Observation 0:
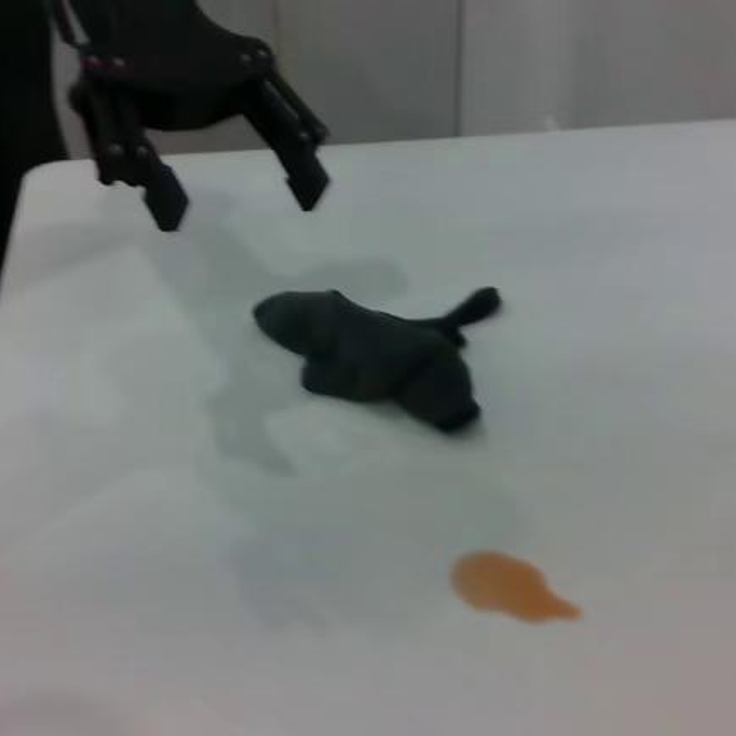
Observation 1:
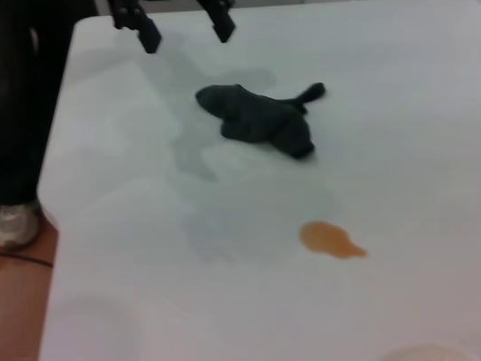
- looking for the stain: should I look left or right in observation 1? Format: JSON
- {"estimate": "right"}
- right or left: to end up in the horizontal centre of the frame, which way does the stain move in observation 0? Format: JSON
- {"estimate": "left"}
